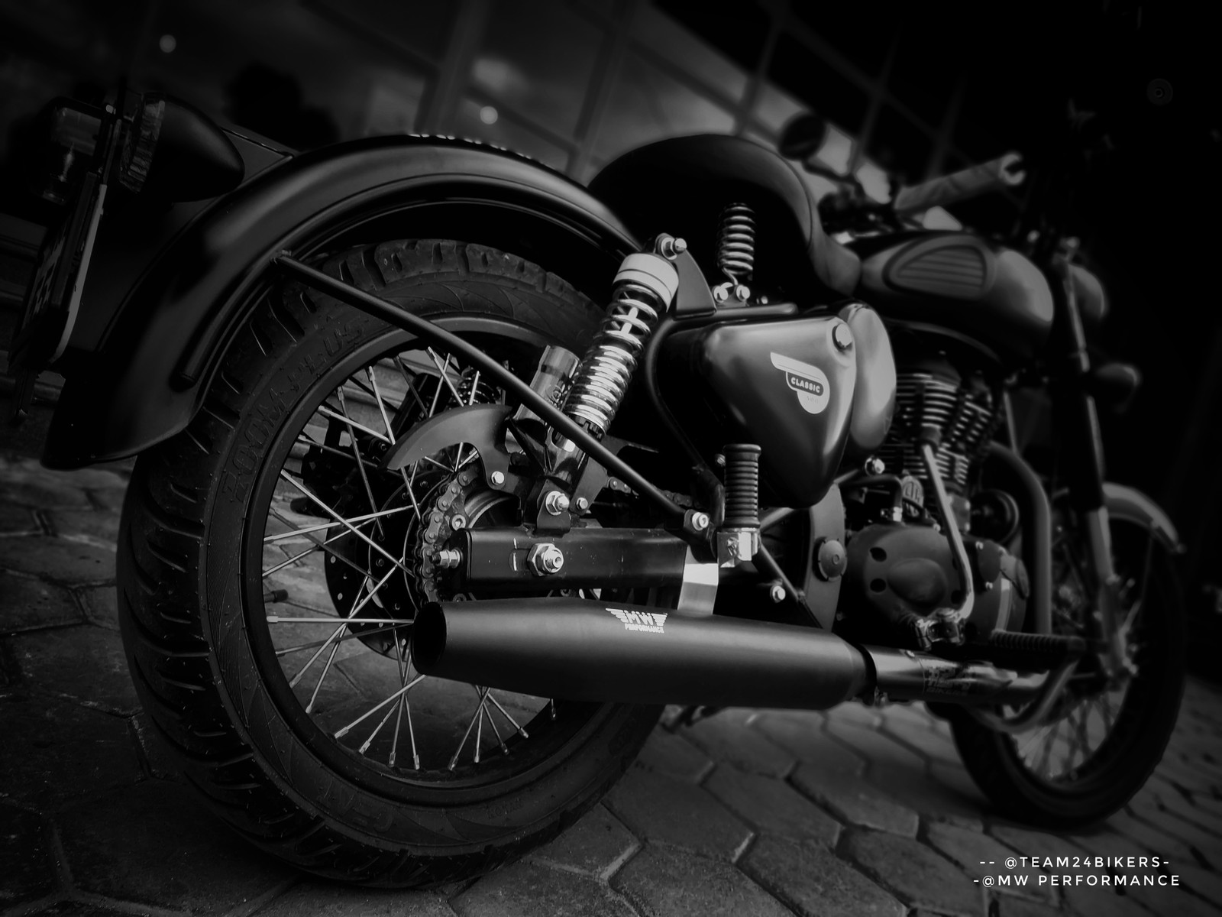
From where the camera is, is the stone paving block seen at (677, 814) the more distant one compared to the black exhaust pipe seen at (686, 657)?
yes

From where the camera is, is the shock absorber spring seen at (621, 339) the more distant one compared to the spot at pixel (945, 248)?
no

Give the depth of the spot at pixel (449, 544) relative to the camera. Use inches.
34.4

